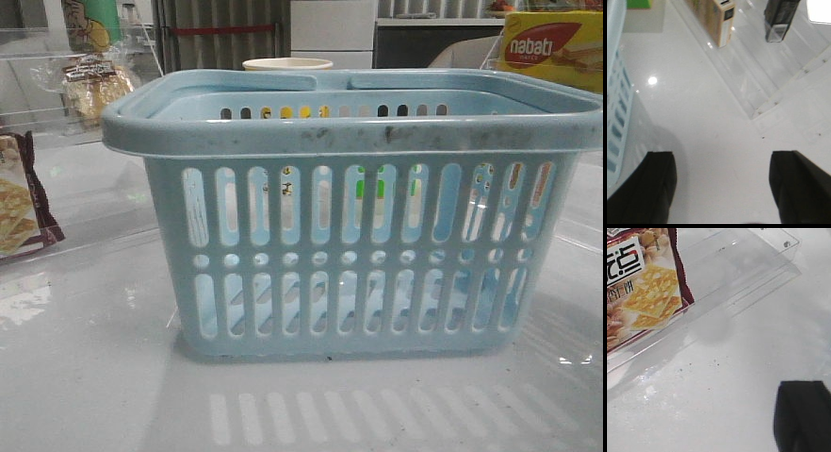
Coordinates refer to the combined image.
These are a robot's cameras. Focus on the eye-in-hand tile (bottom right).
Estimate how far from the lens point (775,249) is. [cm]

54.1

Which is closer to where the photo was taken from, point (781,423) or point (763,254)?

point (781,423)

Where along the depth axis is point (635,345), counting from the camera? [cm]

42.6

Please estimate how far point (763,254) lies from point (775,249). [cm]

1.9

